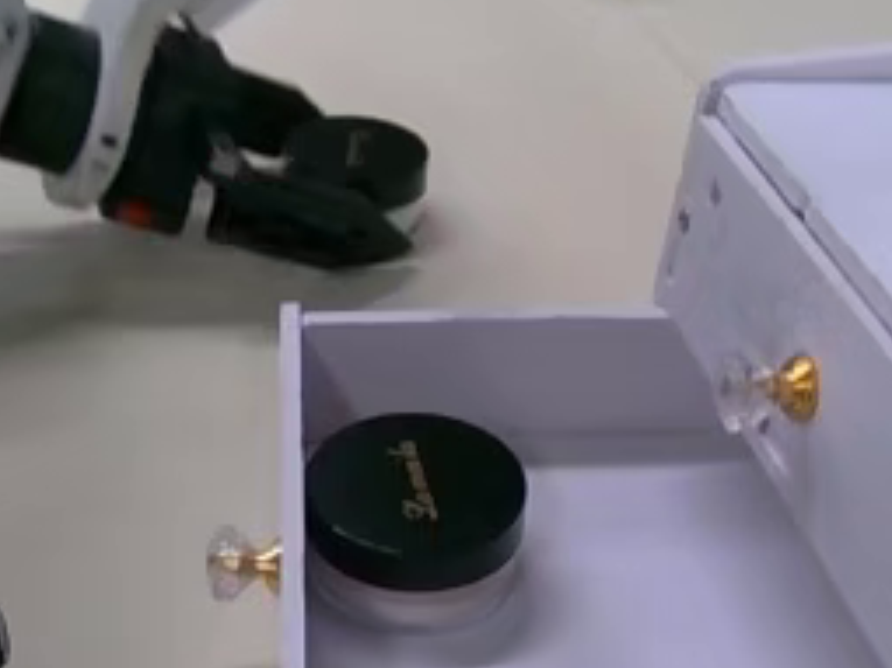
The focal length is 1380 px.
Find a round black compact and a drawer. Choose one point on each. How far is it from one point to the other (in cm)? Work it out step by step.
Round black compact: at (411, 491), depth ≈ 32.2 cm
Drawer: at (662, 533), depth ≈ 36.0 cm
Difference across the image ≈ 6.8 cm
Depth difference = 36.0 - 32.2 = 3.8 cm
Distance = √(difference across the image² + depth difference²) = √(6.8² + 3.8²) = 7.8 cm
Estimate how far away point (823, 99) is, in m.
0.313
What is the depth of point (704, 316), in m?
0.321
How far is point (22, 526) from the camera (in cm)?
36.4
